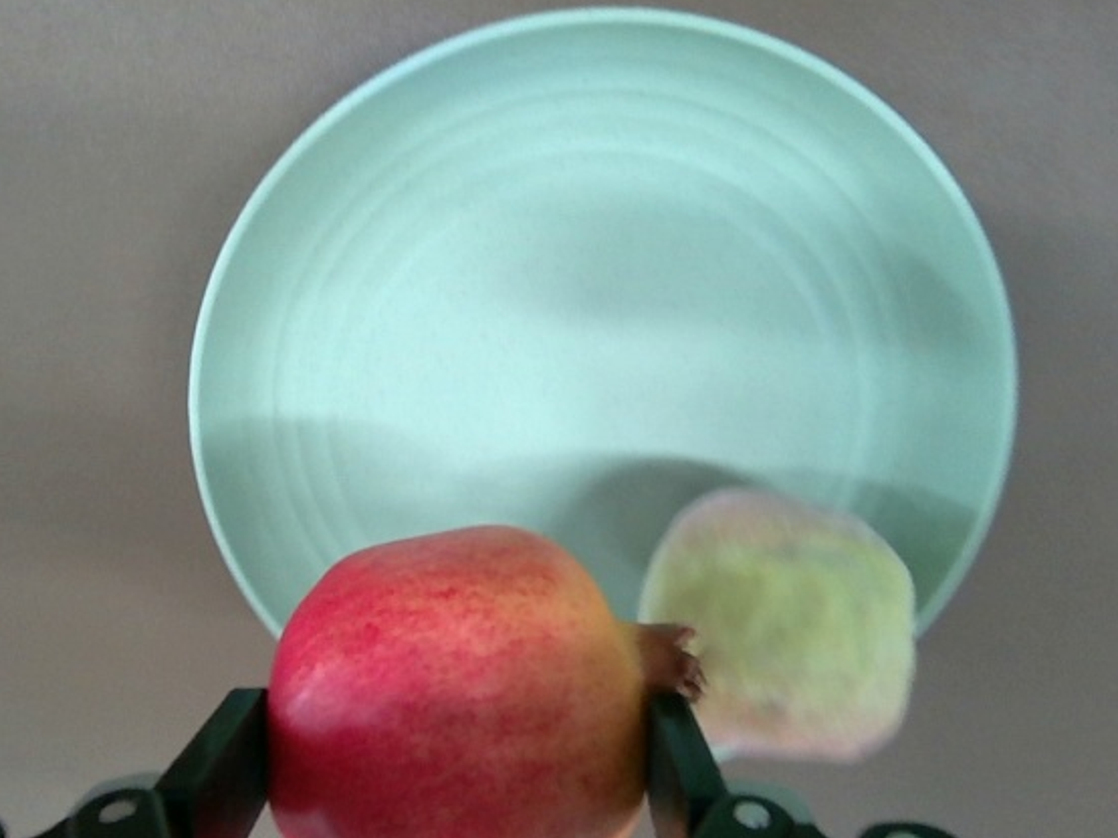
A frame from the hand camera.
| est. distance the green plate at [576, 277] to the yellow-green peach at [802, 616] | 11 centimeters |
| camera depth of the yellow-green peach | 19 centimeters |
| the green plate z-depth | 22 centimeters |
